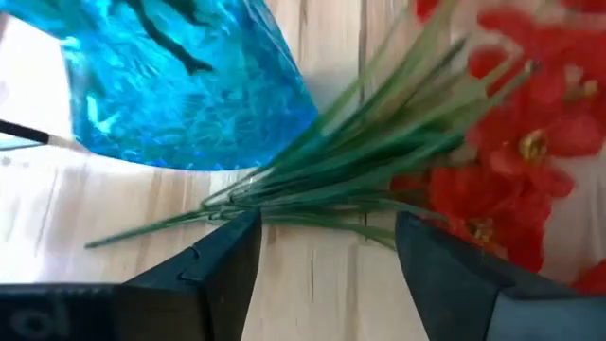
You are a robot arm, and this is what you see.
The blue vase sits 6 cm from the gripper's fingertips.
